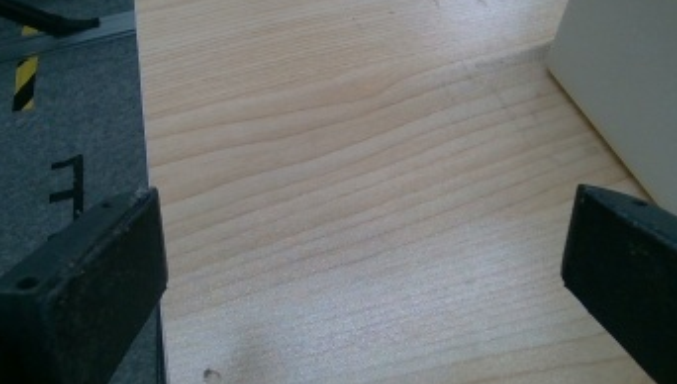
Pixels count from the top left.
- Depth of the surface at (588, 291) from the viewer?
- 93 mm
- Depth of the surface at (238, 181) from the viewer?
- 159 mm
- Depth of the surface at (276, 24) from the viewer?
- 202 mm
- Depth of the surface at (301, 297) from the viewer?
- 139 mm
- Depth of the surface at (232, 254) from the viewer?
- 145 mm
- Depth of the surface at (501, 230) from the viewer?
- 150 mm
